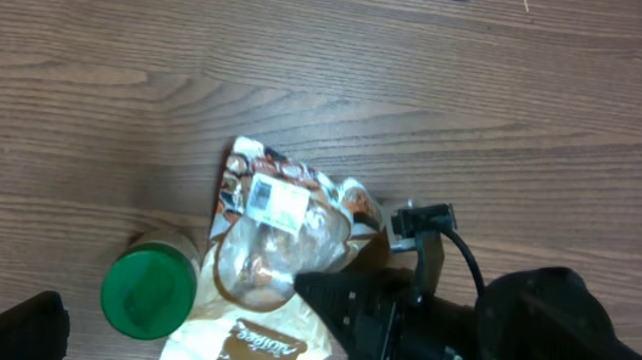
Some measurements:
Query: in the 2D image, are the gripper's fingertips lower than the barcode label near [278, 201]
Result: Yes.
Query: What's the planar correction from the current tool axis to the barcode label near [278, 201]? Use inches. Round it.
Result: Right by 1 inch / down by 4 inches.
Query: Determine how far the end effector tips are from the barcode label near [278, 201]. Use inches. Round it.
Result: 10 inches.
